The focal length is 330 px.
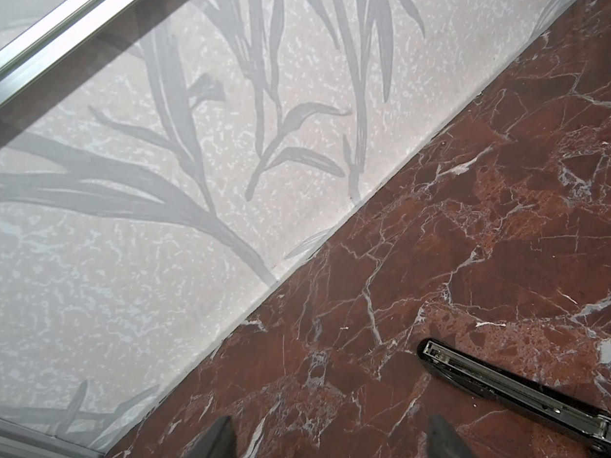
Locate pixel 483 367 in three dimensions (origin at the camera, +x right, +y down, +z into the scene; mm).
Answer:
(153, 111, 265)

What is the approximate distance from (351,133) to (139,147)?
0.313 meters

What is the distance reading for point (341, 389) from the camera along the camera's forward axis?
357 mm

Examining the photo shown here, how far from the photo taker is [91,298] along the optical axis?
47.3cm

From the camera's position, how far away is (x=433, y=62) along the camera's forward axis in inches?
22.43

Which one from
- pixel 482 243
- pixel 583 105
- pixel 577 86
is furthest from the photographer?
pixel 577 86

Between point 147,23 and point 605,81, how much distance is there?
594 millimetres

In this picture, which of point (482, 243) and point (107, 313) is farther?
point (107, 313)

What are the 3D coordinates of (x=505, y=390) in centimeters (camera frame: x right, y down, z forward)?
(16.1, 12.1, 24.6)

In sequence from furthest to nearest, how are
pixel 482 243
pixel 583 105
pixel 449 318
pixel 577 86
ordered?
pixel 577 86, pixel 583 105, pixel 482 243, pixel 449 318

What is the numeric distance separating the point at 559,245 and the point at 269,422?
0.370 meters

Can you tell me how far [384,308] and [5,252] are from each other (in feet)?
1.504

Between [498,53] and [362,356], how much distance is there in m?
0.599

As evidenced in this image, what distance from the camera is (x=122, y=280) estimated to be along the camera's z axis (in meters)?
0.481

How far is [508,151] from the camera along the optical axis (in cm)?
44.7

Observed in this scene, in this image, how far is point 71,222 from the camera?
0.436 metres

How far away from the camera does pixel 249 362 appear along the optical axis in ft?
1.520

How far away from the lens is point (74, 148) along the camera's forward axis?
41.4cm

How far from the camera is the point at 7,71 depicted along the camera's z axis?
35.1cm

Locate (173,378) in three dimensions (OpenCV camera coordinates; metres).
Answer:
(-0.213, 0.231, 0.546)

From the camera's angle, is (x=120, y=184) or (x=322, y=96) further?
(x=322, y=96)

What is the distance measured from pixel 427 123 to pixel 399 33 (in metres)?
0.149
